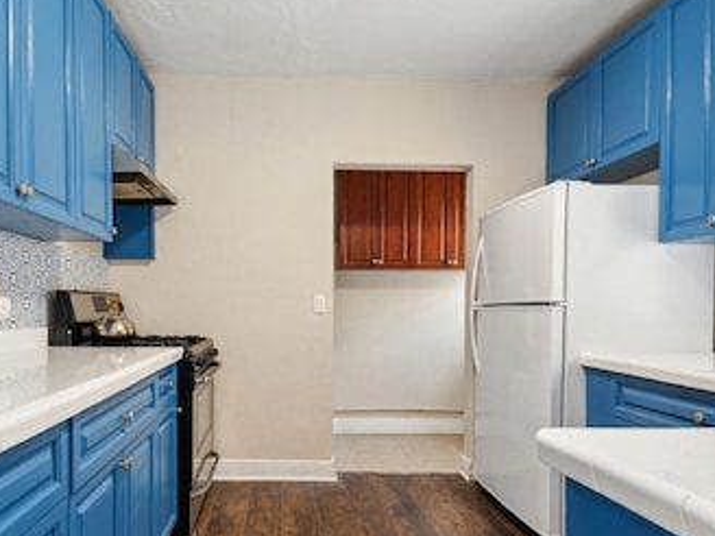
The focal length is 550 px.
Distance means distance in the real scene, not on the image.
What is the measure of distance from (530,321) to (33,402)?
7.10ft

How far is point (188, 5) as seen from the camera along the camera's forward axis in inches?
102

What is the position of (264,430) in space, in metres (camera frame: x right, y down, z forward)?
(-0.58, 1.00, 3.26)

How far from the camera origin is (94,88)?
2.22 metres

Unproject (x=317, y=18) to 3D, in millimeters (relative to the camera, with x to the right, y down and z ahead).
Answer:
(-218, -1189, 2765)

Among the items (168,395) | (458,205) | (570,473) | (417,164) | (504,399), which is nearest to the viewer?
(570,473)

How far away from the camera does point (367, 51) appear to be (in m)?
3.12

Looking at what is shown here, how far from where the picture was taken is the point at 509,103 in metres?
3.58

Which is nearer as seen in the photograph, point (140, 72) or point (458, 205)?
point (140, 72)

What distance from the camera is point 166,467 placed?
2.22 meters

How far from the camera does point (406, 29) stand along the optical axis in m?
2.91

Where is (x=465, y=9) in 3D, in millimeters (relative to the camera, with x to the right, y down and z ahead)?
(475, -1187, 2757)

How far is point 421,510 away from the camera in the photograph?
9.43 feet

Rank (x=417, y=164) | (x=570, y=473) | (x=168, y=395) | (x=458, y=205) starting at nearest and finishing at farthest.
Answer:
1. (x=570, y=473)
2. (x=168, y=395)
3. (x=417, y=164)
4. (x=458, y=205)

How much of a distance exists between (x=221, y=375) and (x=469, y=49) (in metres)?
2.30

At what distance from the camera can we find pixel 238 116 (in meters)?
3.36

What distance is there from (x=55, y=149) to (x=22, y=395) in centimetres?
106

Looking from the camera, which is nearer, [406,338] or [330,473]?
[330,473]

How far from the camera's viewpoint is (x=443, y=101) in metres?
3.52

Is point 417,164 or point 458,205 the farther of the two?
point 458,205

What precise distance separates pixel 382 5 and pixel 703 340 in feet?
6.82

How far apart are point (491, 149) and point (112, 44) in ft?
7.24

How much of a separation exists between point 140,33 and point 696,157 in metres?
2.60
